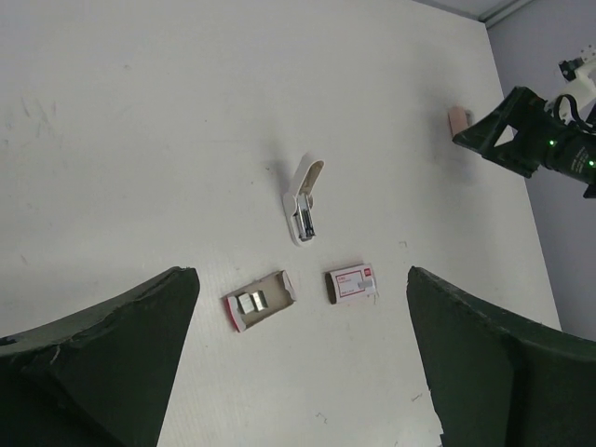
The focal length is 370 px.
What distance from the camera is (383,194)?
0.52 metres

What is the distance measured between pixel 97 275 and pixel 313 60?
14.73 inches

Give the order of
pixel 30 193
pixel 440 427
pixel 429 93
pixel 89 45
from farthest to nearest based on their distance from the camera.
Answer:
pixel 429 93, pixel 440 427, pixel 89 45, pixel 30 193

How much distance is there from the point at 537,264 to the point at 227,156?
0.68 m

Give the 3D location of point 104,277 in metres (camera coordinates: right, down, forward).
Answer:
(-0.170, 0.045, 0.318)

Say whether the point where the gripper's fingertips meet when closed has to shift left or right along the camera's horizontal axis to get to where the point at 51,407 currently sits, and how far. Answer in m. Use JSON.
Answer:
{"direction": "left", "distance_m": 0.045}

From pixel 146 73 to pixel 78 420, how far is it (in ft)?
1.21

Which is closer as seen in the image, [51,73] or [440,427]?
[51,73]

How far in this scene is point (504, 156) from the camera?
1.724 feet

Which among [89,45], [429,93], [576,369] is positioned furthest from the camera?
[429,93]

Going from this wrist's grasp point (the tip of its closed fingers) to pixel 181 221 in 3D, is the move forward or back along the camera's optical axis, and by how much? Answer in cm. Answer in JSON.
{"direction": "forward", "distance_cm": 21.3}

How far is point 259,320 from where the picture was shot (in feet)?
1.27

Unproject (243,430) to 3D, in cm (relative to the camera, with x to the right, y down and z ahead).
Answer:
(-5.5, 20.4, 36.3)

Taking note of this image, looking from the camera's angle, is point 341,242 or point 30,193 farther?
point 341,242

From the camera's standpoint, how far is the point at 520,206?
0.73 meters

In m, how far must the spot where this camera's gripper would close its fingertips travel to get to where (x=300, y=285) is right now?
0.28

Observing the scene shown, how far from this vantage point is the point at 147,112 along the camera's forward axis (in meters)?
0.36

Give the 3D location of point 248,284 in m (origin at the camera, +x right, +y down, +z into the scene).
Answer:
(-0.054, 0.061, 0.391)

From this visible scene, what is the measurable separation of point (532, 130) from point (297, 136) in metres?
0.33

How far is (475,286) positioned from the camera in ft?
2.00

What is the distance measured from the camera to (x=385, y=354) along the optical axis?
1.571 feet

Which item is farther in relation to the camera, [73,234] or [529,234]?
[529,234]

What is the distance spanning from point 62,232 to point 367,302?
0.35m

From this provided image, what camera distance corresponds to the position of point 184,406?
1.105 ft

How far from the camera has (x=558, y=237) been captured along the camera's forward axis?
76.2cm

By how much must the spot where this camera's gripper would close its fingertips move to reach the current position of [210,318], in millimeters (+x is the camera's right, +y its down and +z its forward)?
(-87, 73, 213)

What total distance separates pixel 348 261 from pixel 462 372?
1.233 ft
